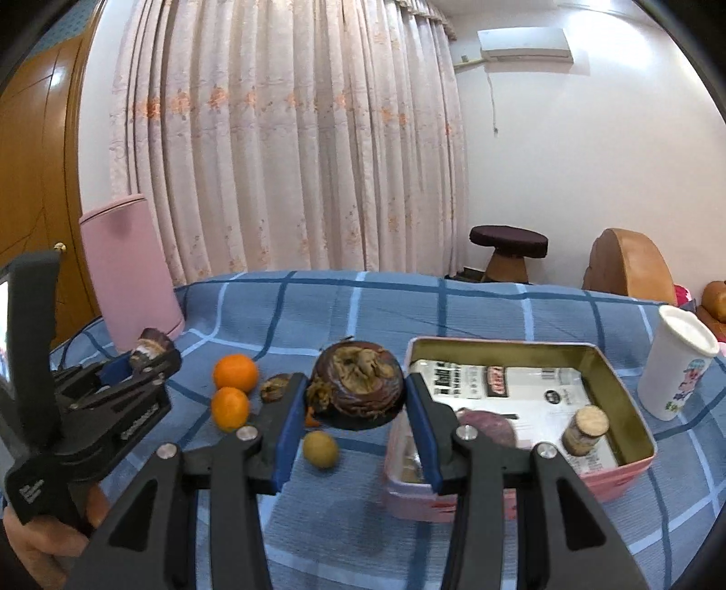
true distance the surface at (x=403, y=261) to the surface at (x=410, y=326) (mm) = 1571
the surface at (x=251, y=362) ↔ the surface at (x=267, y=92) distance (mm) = 1237
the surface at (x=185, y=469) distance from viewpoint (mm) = 62
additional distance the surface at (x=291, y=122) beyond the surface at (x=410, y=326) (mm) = 688
